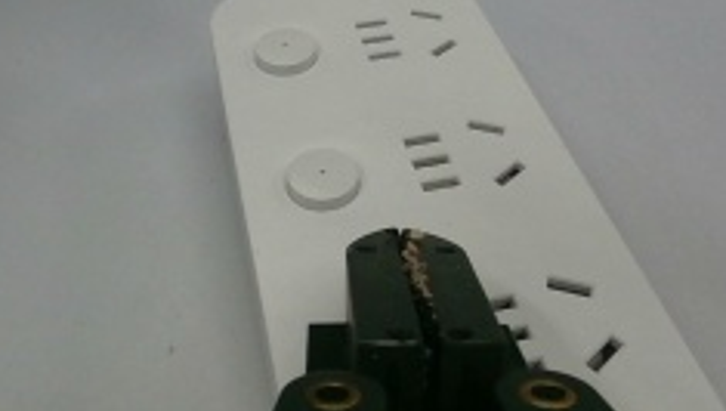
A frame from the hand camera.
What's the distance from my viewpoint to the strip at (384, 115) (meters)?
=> Approx. 0.146 m.
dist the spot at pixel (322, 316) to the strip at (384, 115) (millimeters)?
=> Approx. 59 mm.
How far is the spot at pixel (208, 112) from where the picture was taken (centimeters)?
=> Approx. 19.5 cm.
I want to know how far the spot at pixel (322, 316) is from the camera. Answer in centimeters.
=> Approx. 10.1 cm.
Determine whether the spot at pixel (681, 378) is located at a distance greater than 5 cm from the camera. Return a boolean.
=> True
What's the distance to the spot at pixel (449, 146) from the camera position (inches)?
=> Approx. 5.5 in.
